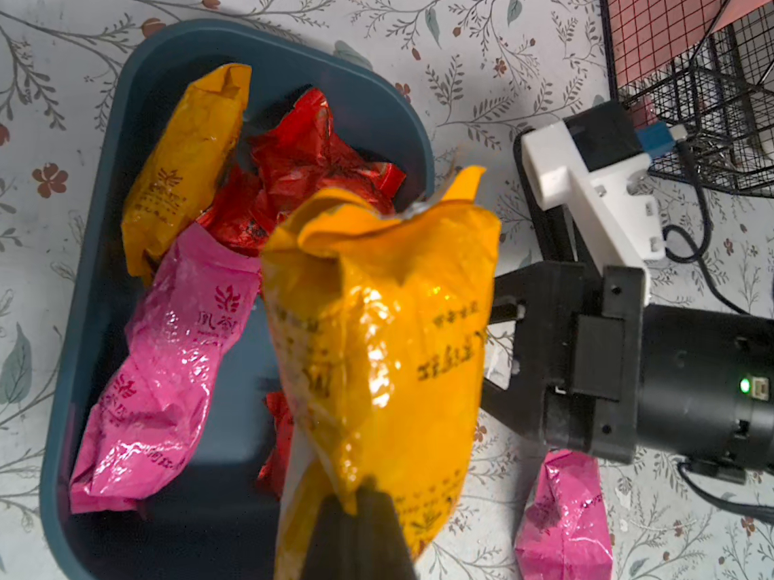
- the orange-yellow foil tea bag at (176, 183) distance from viewpoint: 20.8 cm
- the orange-yellow foil tea bag at (176, 183) long side: 11.0 cm
- Euclidean the orange-yellow foil tea bag at (176, 183)–the red sachet at (271, 474): 14.9 cm
